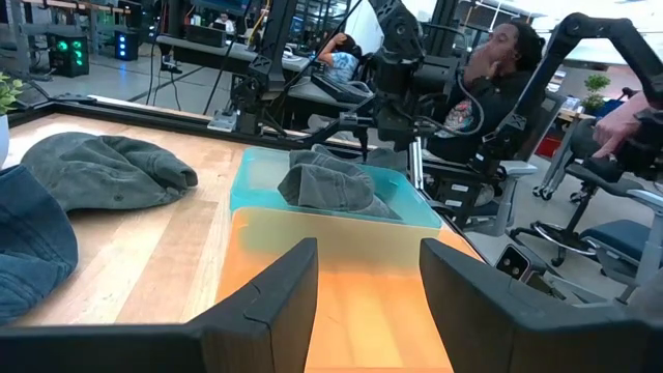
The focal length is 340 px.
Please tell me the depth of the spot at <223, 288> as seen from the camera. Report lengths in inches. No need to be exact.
13 inches.
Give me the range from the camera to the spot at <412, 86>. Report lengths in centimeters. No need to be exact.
59 centimeters.
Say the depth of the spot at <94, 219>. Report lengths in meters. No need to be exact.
0.38 meters.
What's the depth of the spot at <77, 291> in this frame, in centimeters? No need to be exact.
29 centimeters.
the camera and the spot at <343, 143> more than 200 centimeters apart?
No.
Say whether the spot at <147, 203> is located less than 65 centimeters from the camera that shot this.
Yes.
